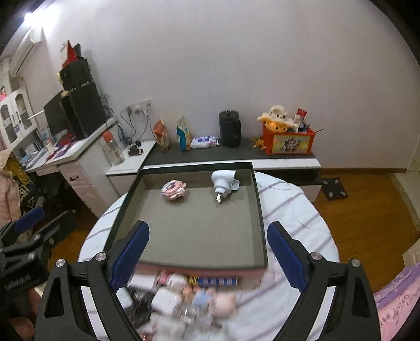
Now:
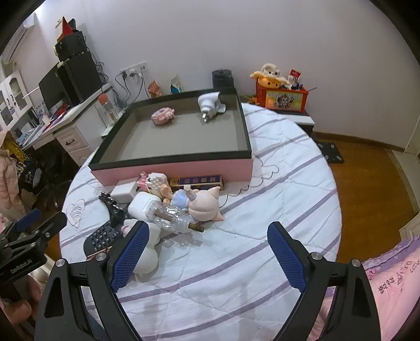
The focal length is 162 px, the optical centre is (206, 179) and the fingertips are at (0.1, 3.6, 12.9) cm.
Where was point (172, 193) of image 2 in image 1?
[192, 292]
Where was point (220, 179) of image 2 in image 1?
[237, 280]
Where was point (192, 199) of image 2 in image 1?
[213, 305]
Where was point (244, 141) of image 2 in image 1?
[261, 241]
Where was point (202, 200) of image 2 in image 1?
[221, 306]
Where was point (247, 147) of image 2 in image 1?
[265, 258]
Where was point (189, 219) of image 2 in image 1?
[210, 319]
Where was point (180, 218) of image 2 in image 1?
[202, 319]
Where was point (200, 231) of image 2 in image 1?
[219, 327]
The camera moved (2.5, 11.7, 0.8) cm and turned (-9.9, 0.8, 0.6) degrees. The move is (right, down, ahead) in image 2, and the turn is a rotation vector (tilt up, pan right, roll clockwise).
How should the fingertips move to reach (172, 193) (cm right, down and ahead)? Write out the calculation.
In image 1: (192, 292)
Lens distortion: too large to triangulate
Depth ~ 22.4 cm
Right of the camera ~ -4.9 cm
Down from the camera ~ 1.9 cm
From the fingertips = (right, down, depth) - fingertips = (-4.9, 1.9, 22.4) - (0.1, 3.6, 12.9) = (-5.0, -1.7, 9.5) cm
Between the fingers? no
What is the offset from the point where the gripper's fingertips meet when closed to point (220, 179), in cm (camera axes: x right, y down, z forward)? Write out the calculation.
In image 1: (237, 280)
Lens distortion: too large to triangulate
Depth ~ 22.9 cm
Right of the camera = (x - centre x) * depth / focal length = (220 - 206) * 22.9 / 162 = 2.0 cm
Down from the camera = (y - centre y) * depth / focal length = (179 - 179) * 22.9 / 162 = 0.0 cm
From the fingertips = (right, down, depth) - fingertips = (2.0, 0.0, 22.9) - (0.1, 3.6, 12.9) = (1.9, -3.6, 10.0) cm
Between the fingers? no
